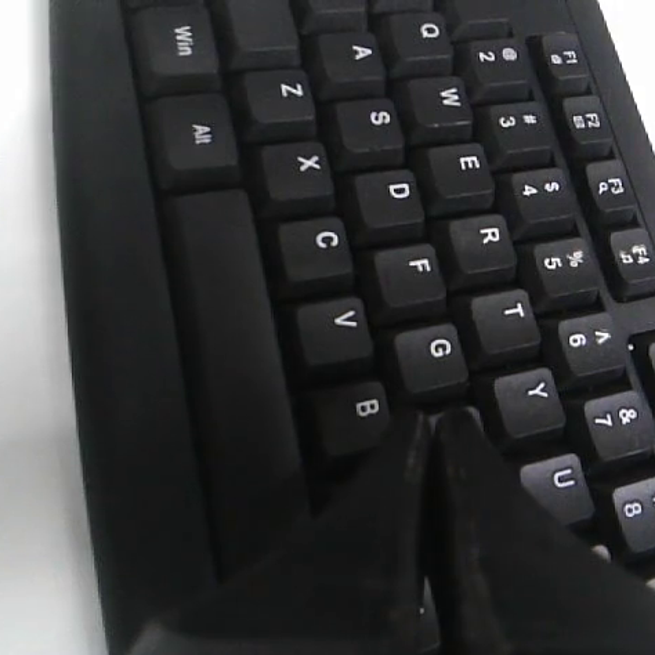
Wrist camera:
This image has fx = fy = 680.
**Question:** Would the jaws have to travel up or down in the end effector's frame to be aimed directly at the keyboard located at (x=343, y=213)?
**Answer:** up

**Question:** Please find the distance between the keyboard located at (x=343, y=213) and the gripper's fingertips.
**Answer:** approx. 6.6 centimeters

